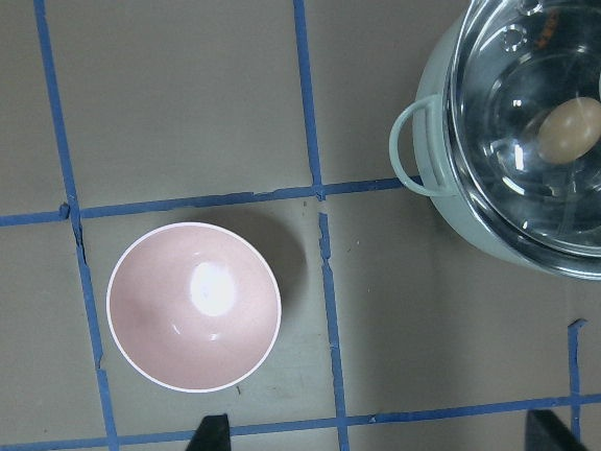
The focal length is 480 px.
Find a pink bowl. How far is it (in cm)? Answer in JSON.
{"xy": [193, 297], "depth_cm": 46.9}
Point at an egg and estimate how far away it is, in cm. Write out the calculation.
Position in the image: (571, 129)
Endpoints: (551, 111), (590, 150)
Apparent size = √((590 − 551)² + (150 − 111)²) = 55 px
Actual size ≈ 4.3 cm
Depth = focal length × actual size ÷ apparent size = 480 × 4.3 ÷ 55 = 37.5 cm
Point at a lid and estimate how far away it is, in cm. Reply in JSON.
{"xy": [561, 177], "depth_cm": 41.4}
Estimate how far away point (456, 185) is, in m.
0.333
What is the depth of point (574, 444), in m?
0.123
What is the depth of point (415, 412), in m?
0.494
